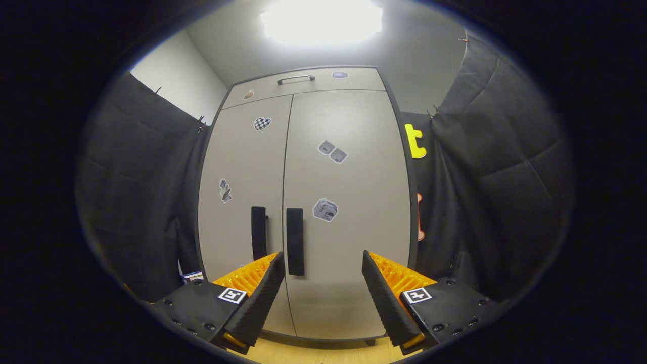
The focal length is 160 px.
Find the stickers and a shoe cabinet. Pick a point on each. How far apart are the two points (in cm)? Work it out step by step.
Stickers: at (324, 209), depth ~ 29.7 cm
Shoe cabinet: at (303, 201), depth ~ 30.6 cm
Difference in the image plane ~ 4.4 cm
Depth difference = 30.6 - 29.7 = 0.9 cm
Distance = sqrt(difference in the image plane**2 + depth difference**2) = sqrt(4.4**2 + 0.9**2) = 4.5 cm
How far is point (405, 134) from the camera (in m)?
0.307
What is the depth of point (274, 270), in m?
0.114
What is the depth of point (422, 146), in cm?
85.7
